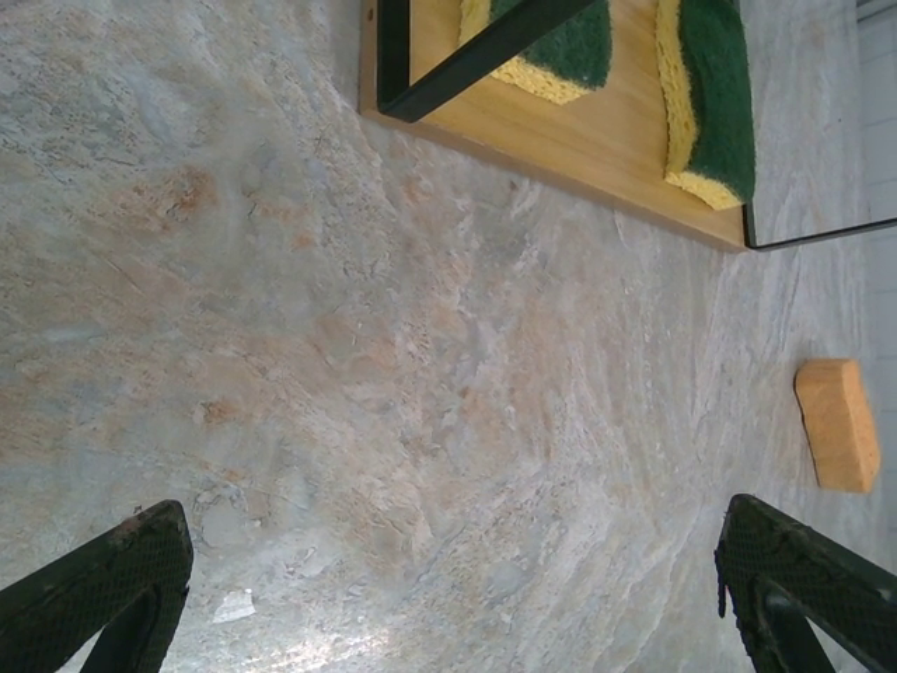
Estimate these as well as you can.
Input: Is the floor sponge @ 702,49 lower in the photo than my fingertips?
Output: No.
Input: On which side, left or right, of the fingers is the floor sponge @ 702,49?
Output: Should be right.
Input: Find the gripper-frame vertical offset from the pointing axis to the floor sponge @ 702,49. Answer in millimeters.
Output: It's 77 mm up.
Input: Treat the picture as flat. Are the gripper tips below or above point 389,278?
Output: In the picture, the gripper tips are below point 389,278.
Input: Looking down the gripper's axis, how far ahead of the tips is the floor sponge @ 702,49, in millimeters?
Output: Estimated 261 mm.
